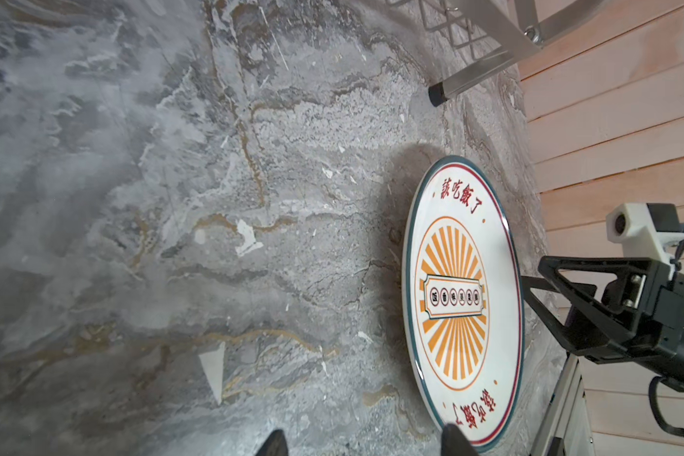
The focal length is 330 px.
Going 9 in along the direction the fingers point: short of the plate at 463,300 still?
No.

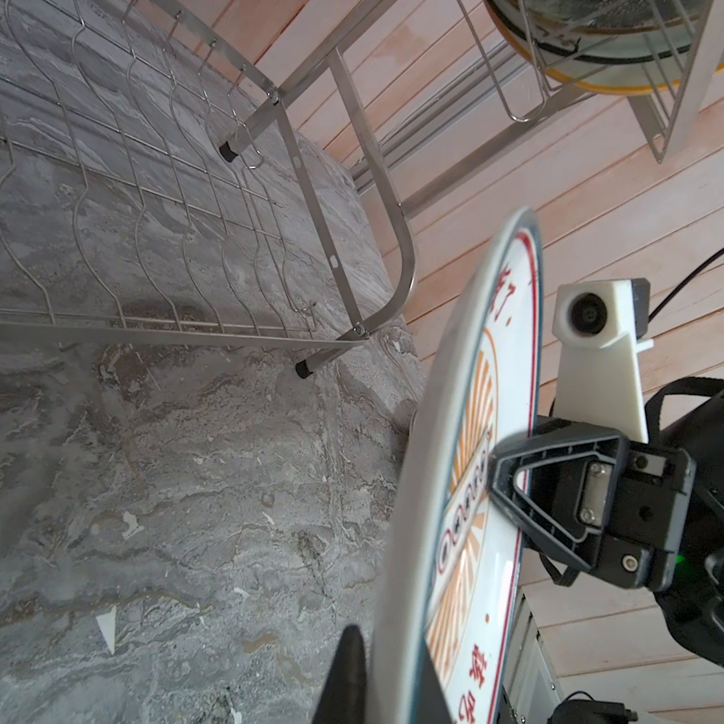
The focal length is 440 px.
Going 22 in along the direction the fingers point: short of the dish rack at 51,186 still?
No.

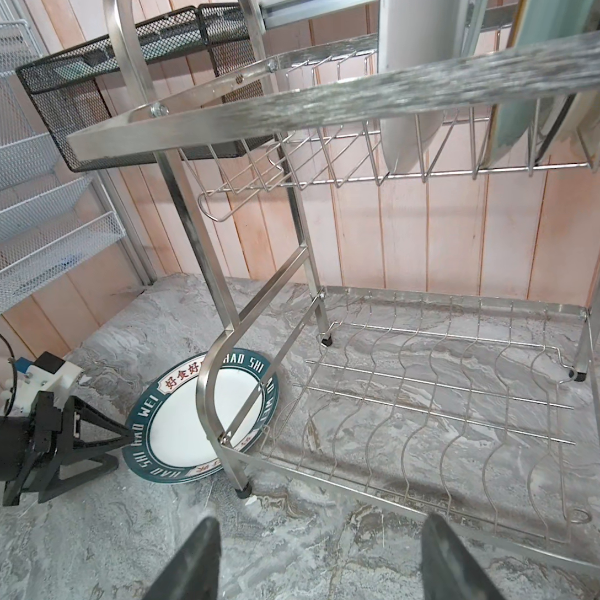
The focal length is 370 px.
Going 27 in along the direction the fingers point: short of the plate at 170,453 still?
No.

